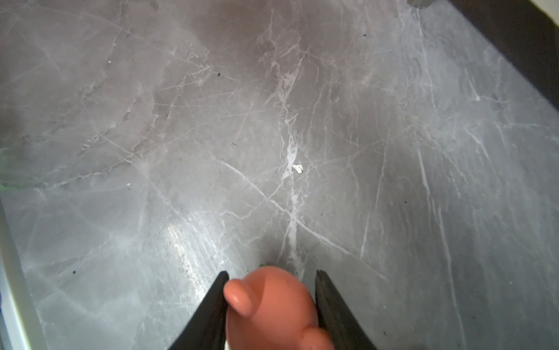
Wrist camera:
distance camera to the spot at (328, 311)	7 centimeters
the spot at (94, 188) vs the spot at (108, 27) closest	the spot at (94, 188)
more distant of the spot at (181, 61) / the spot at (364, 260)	the spot at (181, 61)
